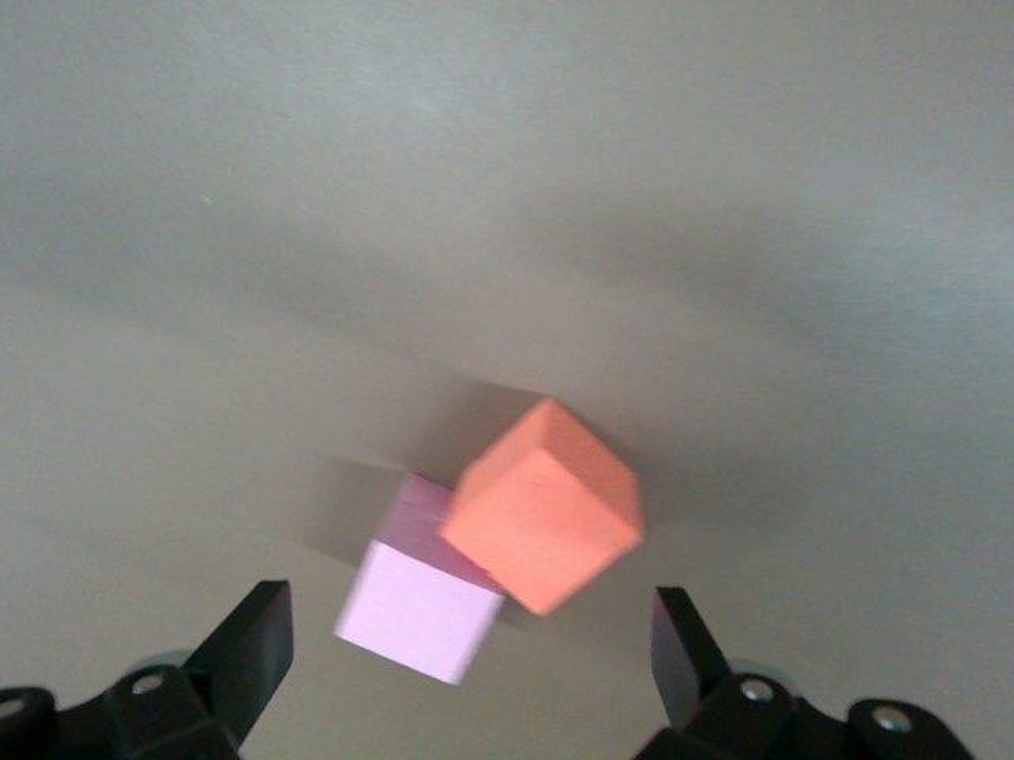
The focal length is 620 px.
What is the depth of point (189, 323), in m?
0.312
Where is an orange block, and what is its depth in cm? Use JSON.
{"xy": [547, 505], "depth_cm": 25.9}
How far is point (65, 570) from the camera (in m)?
0.377
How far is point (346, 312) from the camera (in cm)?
30.1
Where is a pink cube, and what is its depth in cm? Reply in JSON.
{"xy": [420, 608], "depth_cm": 27.9}
